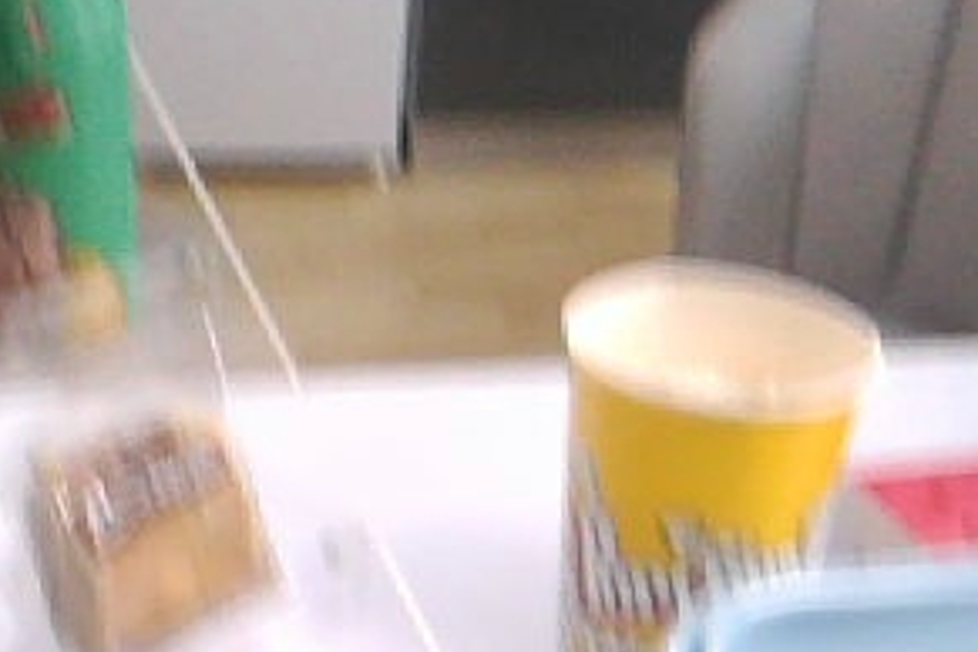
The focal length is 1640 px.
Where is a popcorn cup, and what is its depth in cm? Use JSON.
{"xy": [741, 485], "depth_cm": 60.4}
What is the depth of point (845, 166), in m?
1.771
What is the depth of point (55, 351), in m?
0.550
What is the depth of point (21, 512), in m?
0.529
